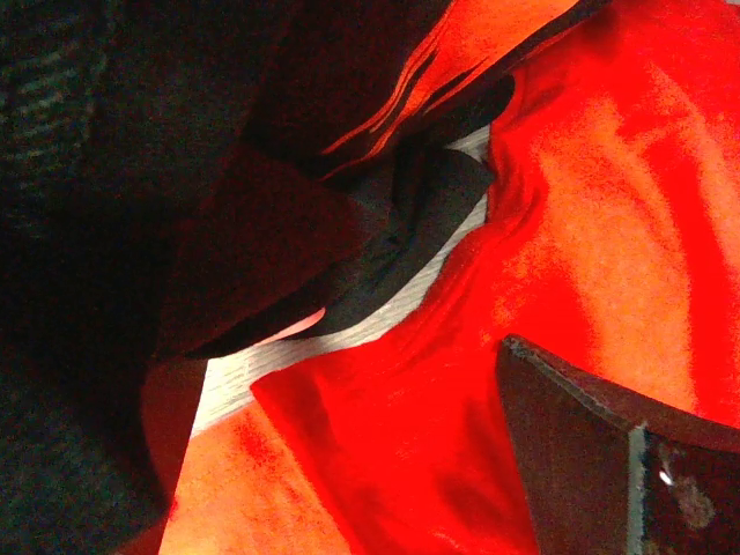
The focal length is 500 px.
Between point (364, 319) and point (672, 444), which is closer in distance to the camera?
point (672, 444)

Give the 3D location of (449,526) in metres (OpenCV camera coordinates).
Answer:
(0.024, 0.076, 0.151)

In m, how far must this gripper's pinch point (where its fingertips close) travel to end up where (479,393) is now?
0.05

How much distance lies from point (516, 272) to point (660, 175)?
0.221 feet

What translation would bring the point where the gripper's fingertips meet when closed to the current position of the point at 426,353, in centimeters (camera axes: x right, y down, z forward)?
(2.6, 0.6, 2.5)

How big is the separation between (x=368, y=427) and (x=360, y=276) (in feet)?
0.17

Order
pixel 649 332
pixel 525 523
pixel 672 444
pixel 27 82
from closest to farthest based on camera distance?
pixel 27 82 < pixel 672 444 < pixel 525 523 < pixel 649 332

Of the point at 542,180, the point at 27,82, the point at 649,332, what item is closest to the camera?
the point at 27,82

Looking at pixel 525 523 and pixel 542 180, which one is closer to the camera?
pixel 525 523

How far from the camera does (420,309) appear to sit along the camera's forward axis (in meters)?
0.18

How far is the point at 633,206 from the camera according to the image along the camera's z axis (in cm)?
18.5

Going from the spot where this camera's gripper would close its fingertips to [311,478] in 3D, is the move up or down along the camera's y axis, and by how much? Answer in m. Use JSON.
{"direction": "down", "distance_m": 0.045}

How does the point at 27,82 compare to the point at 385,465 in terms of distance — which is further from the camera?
the point at 385,465

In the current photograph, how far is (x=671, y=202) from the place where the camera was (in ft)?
0.60

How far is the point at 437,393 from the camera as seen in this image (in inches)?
6.56

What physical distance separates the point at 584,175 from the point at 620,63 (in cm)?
5.7

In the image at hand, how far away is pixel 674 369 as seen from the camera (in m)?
0.17

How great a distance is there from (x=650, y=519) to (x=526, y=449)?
2.03 inches

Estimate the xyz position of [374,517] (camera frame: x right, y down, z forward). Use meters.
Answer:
(0.001, 0.074, 0.153)

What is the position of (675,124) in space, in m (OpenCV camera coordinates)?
(0.117, -0.059, 0.194)

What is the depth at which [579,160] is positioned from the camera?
194mm

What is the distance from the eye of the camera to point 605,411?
8.7cm

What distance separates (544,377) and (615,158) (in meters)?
0.12

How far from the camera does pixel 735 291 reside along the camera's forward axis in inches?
6.76

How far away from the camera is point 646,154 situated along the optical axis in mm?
192

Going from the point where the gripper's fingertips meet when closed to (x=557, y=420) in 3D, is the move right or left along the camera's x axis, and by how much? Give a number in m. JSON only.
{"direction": "right", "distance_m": 0.046}

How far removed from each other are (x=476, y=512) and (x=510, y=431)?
34 mm
